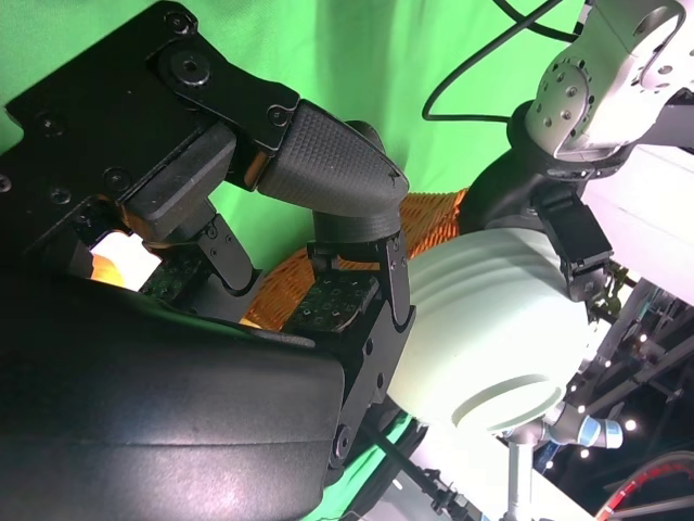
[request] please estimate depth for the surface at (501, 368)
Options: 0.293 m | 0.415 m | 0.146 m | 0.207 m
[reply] 0.293 m
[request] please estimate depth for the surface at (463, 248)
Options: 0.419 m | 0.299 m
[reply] 0.299 m
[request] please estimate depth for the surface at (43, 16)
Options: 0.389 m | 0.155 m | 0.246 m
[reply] 0.155 m
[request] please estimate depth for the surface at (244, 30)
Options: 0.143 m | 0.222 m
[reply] 0.222 m
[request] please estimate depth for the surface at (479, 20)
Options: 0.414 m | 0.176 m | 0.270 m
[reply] 0.414 m
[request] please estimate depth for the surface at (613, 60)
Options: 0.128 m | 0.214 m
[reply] 0.214 m
